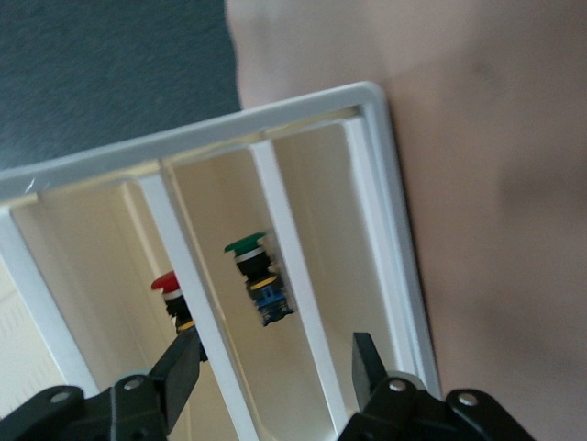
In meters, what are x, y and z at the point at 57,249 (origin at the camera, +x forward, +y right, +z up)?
(0.194, -0.132, -0.014)

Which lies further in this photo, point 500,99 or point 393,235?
point 393,235

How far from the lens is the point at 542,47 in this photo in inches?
5.34

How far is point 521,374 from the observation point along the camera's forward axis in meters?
0.198

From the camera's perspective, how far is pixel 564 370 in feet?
0.561

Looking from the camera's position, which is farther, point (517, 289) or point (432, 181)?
point (432, 181)

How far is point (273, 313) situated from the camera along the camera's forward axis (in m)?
0.310

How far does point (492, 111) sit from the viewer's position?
165 millimetres

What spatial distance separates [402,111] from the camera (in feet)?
0.742

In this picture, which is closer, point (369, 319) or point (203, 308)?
point (203, 308)

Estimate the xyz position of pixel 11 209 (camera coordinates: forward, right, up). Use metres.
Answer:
(0.162, -0.131, 0.007)

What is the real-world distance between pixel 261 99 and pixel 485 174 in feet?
1.282

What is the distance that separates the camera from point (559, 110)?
0.449 ft

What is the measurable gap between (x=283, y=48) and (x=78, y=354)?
1.092 ft

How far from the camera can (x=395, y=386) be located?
0.110 metres

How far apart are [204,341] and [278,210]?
0.093 meters

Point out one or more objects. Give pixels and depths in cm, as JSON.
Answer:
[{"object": "green button", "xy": [248, 245], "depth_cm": 31.5}, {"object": "red button", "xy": [167, 283], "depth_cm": 28.9}]

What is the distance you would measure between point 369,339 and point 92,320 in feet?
0.528
